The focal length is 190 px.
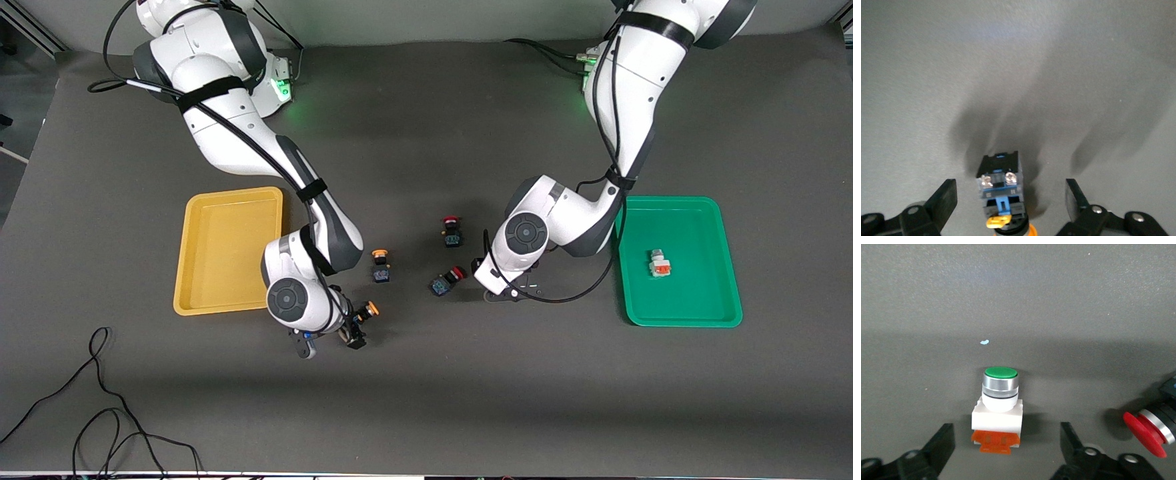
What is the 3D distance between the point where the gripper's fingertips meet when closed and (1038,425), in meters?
0.03

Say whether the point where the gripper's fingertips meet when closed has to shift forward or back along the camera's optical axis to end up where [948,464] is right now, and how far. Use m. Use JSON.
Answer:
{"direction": "forward", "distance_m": 0.023}

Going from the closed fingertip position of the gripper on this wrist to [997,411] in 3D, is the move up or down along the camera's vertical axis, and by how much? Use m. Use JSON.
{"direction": "up", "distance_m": 0.027}

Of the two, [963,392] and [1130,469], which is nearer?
[1130,469]

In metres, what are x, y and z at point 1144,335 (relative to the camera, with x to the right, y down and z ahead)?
(0.099, -0.023, 0.151)

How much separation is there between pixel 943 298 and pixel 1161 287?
0.17 m

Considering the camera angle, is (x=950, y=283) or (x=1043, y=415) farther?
(x=1043, y=415)

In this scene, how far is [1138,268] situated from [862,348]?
0.23m

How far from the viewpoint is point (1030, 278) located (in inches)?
5.56

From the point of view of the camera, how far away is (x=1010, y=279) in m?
0.14

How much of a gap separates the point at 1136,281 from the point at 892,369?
0.21 m

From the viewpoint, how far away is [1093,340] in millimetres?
153

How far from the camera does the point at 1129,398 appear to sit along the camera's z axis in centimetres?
16.5

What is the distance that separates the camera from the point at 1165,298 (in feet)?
0.47

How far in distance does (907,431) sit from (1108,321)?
201 millimetres

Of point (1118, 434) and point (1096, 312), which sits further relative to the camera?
point (1118, 434)

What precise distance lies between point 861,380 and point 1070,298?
18.8 centimetres

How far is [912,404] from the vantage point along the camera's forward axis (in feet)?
0.56

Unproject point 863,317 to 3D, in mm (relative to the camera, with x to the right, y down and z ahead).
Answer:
(-124, -37, 150)

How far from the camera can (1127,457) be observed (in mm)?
99

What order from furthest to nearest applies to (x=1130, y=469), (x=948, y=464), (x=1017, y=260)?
(x=948, y=464)
(x=1017, y=260)
(x=1130, y=469)

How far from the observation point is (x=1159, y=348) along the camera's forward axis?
154 mm

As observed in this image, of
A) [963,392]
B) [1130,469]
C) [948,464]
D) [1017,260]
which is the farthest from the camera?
[948,464]

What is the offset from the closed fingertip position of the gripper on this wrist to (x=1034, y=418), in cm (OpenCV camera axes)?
(2.3, -1.3, 0.8)

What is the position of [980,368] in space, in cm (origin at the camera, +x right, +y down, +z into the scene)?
(-3.3, 0.4, 16.0)

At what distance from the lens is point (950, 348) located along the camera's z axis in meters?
0.16
